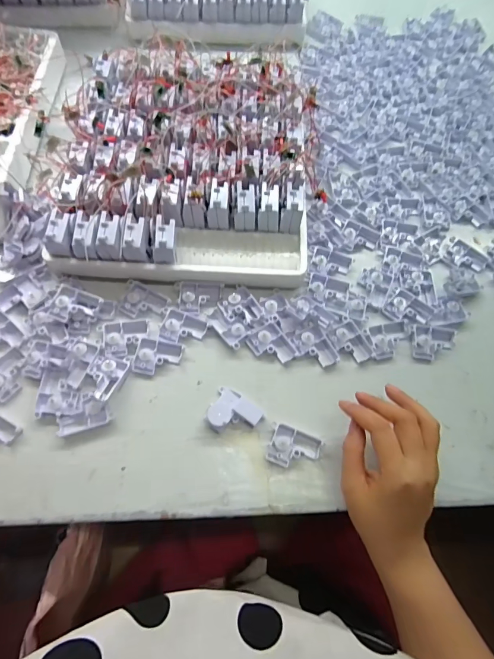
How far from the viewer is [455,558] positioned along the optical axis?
1080 millimetres

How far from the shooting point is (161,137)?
1.455 feet

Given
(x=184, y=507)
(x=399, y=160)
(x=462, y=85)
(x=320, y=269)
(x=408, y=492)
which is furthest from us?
(x=462, y=85)

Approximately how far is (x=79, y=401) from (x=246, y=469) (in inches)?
6.85

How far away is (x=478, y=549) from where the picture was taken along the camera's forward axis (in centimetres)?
105.1

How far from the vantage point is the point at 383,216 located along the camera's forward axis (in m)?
0.484

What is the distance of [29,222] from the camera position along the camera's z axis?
1.399 feet

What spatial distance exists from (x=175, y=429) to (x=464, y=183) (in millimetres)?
483

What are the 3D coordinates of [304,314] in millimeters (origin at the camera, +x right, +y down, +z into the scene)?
(61, -16, 407)

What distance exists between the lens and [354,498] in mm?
324

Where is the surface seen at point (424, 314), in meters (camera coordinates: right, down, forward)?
(0.195, -0.016, 0.425)

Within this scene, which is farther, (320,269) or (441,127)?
(441,127)

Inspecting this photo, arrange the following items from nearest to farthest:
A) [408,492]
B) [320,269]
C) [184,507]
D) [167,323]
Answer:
[408,492]
[184,507]
[167,323]
[320,269]

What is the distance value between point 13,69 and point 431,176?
1.889 ft

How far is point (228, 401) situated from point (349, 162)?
1.191ft

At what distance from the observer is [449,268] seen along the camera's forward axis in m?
0.458

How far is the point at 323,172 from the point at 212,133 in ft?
0.502

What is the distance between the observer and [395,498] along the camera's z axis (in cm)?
30.1

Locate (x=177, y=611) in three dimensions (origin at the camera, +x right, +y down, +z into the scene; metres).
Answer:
(-0.048, 0.194, 0.265)

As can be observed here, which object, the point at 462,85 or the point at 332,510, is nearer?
the point at 332,510

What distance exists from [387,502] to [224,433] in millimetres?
153

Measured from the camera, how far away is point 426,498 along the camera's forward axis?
316 mm

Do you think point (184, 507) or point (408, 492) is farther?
point (184, 507)
